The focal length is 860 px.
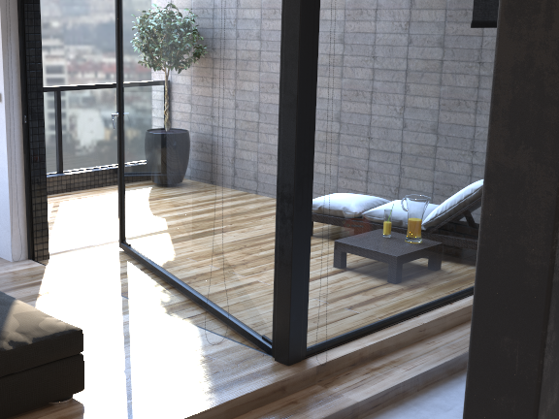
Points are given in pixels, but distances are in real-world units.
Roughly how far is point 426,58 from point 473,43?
0.48 metres

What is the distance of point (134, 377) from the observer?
13.7ft

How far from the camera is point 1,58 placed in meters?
5.73

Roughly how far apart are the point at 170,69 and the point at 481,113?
1953 millimetres

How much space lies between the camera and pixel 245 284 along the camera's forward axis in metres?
4.79

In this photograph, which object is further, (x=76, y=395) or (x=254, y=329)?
(x=254, y=329)

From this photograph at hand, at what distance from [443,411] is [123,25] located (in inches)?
137

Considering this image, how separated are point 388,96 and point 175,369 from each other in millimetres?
1832

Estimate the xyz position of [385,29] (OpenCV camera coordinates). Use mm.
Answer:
(550, -937, 4563)

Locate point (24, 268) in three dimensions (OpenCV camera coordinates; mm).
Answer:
(-1781, 410, 5899)

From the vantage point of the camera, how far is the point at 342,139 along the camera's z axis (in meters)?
4.45

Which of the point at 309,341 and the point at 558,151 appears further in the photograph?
the point at 309,341

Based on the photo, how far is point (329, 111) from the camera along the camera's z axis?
434 cm

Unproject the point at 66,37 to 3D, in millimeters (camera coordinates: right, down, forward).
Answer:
(-10632, -8607, 42477)

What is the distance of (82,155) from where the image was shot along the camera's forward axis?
882 centimetres

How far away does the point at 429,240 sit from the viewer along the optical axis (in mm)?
5226

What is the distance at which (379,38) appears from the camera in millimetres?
4537

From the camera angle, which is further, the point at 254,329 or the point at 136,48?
the point at 136,48

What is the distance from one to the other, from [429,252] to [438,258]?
4.4 inches

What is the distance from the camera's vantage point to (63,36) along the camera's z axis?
42404mm

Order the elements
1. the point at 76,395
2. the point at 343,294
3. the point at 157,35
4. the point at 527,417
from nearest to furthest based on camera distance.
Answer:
1. the point at 527,417
2. the point at 76,395
3. the point at 343,294
4. the point at 157,35

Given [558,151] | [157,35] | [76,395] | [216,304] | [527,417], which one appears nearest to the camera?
[558,151]

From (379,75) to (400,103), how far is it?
0.83ft
